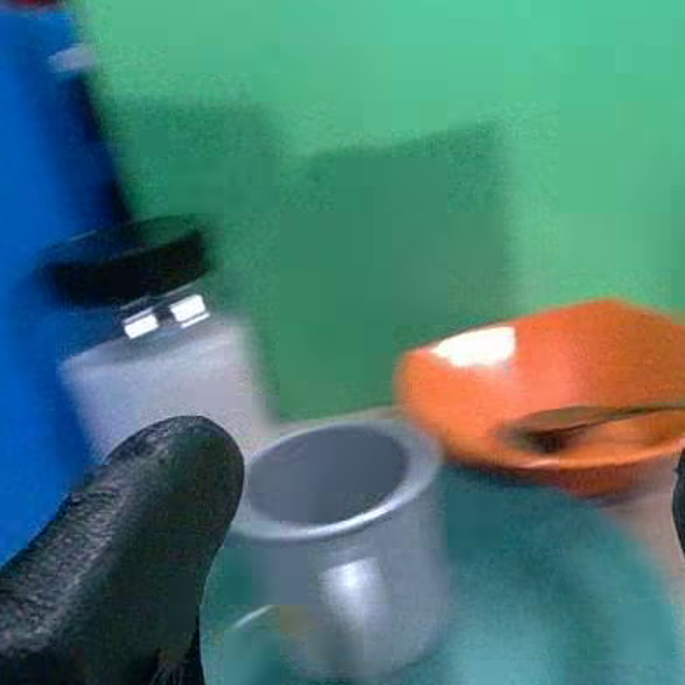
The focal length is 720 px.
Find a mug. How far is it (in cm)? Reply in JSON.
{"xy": [339, 526], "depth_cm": 24.6}
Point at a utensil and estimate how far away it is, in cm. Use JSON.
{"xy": [549, 430], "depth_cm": 41.6}
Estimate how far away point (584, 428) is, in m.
0.410
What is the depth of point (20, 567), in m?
0.065
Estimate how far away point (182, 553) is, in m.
0.082
